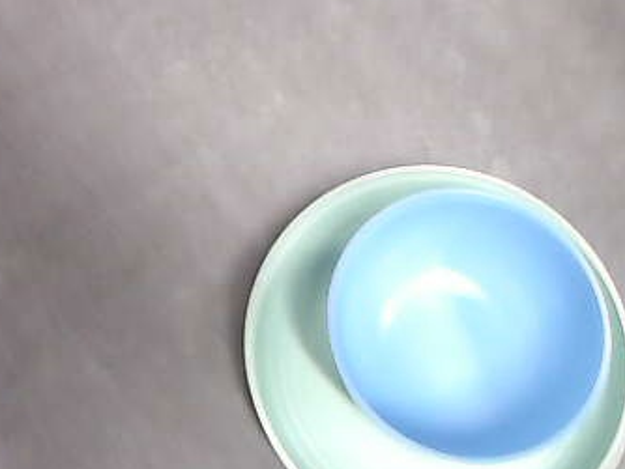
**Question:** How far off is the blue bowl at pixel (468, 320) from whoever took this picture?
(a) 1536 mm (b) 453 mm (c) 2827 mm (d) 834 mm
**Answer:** (b)

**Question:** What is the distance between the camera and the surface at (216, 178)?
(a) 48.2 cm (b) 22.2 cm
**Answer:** (a)

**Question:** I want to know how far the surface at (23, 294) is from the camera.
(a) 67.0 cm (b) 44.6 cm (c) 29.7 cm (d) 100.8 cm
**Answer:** (b)

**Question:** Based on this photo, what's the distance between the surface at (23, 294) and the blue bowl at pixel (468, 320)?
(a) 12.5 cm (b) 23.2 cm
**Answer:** (b)

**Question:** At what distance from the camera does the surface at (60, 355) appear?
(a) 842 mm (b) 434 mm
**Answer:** (b)

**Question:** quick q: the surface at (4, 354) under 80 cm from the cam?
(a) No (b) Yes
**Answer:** (b)

